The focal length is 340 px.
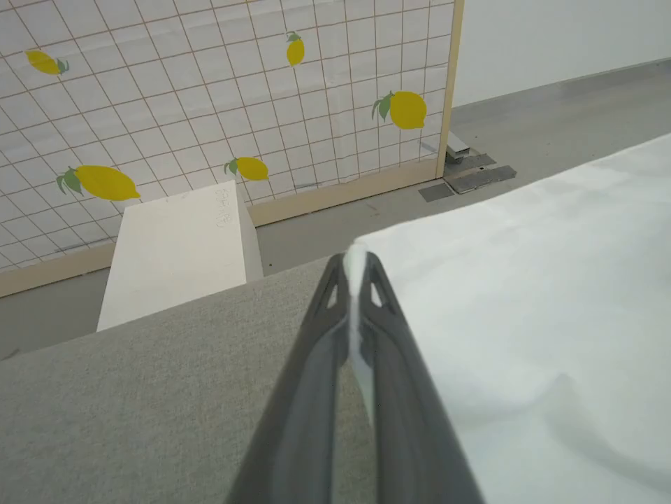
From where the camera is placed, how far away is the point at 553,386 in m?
0.17

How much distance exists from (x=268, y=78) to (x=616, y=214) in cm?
53.7

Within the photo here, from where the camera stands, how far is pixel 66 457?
18.0cm

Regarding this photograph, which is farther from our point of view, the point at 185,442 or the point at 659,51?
the point at 659,51

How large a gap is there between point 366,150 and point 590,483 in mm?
673

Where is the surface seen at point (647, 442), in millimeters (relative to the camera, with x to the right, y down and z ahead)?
(142, 87, 149)

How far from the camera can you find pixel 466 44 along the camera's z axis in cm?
79.4

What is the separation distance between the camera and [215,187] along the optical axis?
2.266 feet

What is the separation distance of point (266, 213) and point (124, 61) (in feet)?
1.26

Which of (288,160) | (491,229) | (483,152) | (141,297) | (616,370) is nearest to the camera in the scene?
(616,370)

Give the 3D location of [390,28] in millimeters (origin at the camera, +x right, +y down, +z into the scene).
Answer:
(94, -385, 569)

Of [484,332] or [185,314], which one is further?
[185,314]

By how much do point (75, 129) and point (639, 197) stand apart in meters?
0.73

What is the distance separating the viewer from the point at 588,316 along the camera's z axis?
19.4cm

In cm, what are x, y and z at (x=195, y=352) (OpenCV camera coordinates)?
(-8.7, 6.2, 21.5)

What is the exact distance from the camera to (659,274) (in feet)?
0.67

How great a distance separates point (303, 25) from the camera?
532mm

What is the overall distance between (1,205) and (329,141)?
617 mm

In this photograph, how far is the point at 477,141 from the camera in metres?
0.93

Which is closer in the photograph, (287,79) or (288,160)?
(287,79)

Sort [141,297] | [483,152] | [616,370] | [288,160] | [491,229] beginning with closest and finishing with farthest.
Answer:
1. [616,370]
2. [491,229]
3. [141,297]
4. [288,160]
5. [483,152]

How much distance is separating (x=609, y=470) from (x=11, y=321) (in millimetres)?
984

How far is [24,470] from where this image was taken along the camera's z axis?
0.18 m
